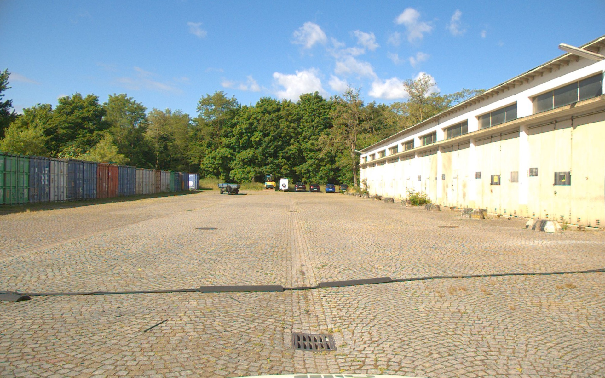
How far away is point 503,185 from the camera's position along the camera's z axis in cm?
2365

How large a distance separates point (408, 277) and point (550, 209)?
13543 mm

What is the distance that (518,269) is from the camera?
880 cm

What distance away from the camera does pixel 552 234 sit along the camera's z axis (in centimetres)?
1443

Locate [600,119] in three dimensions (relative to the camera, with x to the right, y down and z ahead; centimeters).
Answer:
(942, -203, 1634)

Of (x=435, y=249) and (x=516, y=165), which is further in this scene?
(x=516, y=165)

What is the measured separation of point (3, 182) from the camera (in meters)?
24.6

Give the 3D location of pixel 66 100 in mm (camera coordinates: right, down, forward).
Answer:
(-36913, -12532, 77747)

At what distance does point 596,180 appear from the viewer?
1652 cm

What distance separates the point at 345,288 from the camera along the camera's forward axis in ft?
24.7

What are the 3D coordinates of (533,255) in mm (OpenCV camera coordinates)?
(4542, 1340, 10234)

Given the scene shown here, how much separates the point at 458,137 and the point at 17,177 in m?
23.5

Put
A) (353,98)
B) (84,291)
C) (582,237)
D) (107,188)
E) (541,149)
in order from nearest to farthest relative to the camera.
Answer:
(84,291) → (582,237) → (541,149) → (107,188) → (353,98)

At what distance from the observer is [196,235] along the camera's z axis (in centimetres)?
1447

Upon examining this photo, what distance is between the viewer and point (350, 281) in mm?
7894

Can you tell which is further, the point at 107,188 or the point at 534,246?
the point at 107,188

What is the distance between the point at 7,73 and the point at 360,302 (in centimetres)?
6021

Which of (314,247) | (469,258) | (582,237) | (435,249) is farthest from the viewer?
(582,237)

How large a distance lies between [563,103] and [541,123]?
1.56 metres

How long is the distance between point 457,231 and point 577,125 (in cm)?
619

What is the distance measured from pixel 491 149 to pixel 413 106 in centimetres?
5169

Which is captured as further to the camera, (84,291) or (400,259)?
(400,259)

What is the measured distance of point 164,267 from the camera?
885 cm
